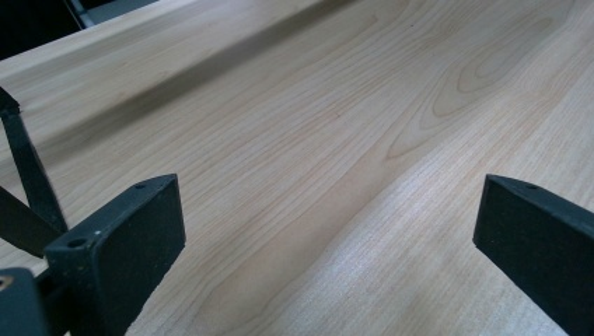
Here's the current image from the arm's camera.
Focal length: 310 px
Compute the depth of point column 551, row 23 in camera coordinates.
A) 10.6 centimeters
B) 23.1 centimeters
B) 23.1 centimeters
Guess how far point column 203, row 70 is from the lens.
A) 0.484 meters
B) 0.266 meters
B) 0.266 meters
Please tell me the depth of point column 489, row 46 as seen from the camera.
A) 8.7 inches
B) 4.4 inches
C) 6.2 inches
A) 8.7 inches
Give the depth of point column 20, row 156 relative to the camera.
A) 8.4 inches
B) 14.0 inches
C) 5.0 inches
A) 8.4 inches
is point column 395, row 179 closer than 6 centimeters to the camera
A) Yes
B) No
B) No
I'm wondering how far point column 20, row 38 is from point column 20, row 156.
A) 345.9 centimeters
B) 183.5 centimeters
B) 183.5 centimeters
